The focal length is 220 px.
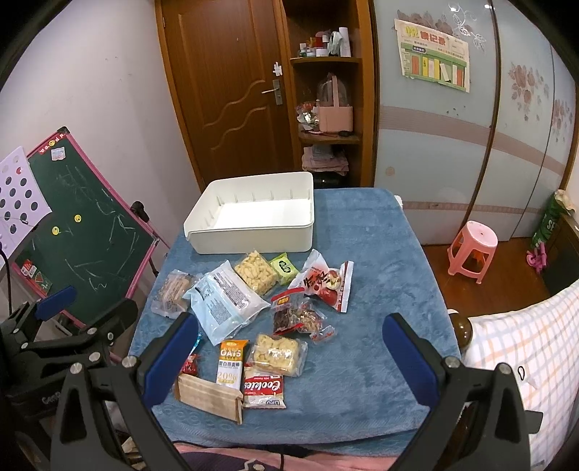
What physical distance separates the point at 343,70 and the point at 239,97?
2.540ft

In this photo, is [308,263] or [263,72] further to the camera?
[263,72]

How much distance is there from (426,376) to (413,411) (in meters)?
0.299

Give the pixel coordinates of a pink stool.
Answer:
(472, 250)

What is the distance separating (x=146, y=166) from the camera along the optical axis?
3.576 feet

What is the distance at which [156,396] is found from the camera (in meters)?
0.062

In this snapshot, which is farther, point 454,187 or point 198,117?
point 198,117

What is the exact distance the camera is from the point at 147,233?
79.0 cm

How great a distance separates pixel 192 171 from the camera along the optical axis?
1662mm

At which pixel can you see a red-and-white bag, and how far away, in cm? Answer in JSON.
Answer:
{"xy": [326, 283], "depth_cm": 38.3}

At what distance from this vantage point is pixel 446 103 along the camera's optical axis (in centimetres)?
67.8

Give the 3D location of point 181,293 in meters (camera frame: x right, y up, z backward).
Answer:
(-0.225, -0.091, -0.413)

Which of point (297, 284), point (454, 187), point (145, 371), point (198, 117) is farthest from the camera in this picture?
point (198, 117)

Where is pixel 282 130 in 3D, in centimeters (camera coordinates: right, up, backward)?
(-5.9, 87.5, -145.6)

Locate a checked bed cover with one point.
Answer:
(525, 359)

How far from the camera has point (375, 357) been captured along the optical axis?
1.043 feet

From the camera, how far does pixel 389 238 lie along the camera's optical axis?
0.506 metres

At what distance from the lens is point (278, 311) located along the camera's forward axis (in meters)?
0.381

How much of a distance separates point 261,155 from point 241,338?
5.035ft

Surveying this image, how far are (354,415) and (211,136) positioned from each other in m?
1.820
